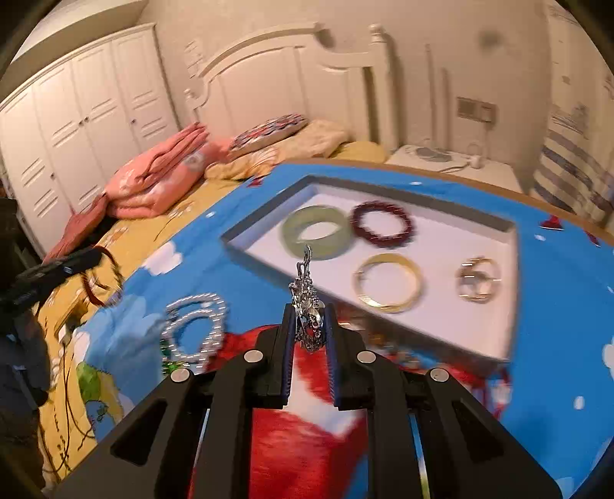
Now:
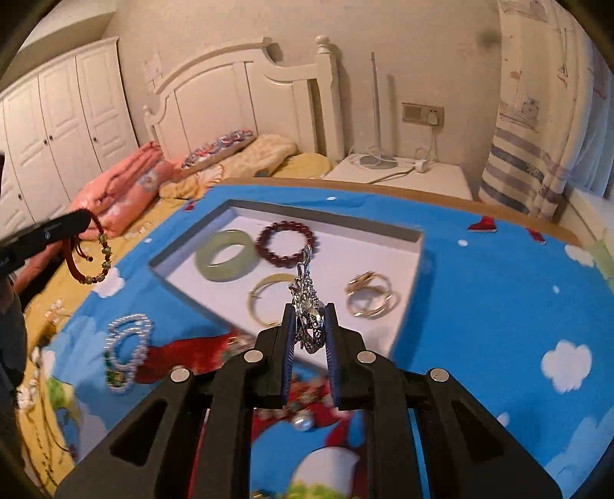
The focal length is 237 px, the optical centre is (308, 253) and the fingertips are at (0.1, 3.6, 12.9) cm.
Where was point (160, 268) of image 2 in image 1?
[234, 243]
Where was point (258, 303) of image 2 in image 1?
[365, 285]
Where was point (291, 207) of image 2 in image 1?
[380, 187]
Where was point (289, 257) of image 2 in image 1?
[391, 237]
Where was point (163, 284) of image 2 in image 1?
[238, 261]
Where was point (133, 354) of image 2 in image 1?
[203, 342]
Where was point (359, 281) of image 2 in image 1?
[472, 264]
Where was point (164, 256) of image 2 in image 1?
[239, 230]
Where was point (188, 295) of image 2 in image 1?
[281, 271]
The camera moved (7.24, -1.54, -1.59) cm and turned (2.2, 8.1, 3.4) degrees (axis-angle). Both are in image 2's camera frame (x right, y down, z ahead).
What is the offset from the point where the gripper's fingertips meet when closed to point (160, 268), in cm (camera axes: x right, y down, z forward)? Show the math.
Match in image 1: (234, 243)
Lens distortion: too large to triangulate
Depth by eye ~ 27.0 cm
Right of the camera ~ -19.7 cm
Down from the camera ~ 1.9 cm
Offset = (right, down, depth) - fingertips = (-19.7, 1.9, 27.0) - (0.1, 3.6, 12.9) = (-19.8, -1.7, 14.1) cm
Would the fingertips close on that exact spot? no
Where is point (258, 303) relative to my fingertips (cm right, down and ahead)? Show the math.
Match in image 1: (365, 285)
Lens distortion: small
Corrected for the turn = (365, 285) rotated by (-2.2, -8.1, -3.4) degrees = (333, 291)
Shift in x = 333 - 258 = 75 px
Pixels from centre = 333 - 308 = 25 px
Depth = (focal length * move right - pixels from centre * move ahead) / shift = (237 * 7.24 - 25 * (-1.59)) / 75 = (1715.88 - (-39.75)) / 75 = 1755.63 / 75 = 23.4 cm
Right of the camera ~ -5.1 cm
Down from the camera ~ 5.1 cm
Offset = (right, down, depth) - fingertips = (-5.1, 5.1, 23.4) - (0.1, 3.6, 12.9) = (-5.2, 1.5, 10.5) cm
Would the fingertips close on that exact spot? no
